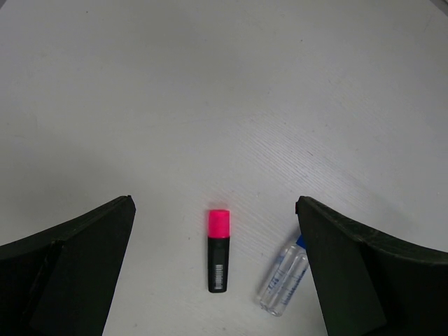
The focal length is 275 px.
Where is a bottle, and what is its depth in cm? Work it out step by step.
Position in the image: (282, 276)
Edge pixels: (273, 267), (299, 281)
Size in pixels = sqrt((299 - 273)^2 + (281 - 267)^2) = 30 px
True size: about 3.7 cm
Depth = focal length * true size / size in pixels = 275 * 3.7 / 30 = 33.9 cm
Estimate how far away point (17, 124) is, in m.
0.31
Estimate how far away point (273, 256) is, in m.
0.36
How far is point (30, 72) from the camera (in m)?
0.31
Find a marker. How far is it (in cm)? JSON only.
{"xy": [218, 250], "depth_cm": 33.8}
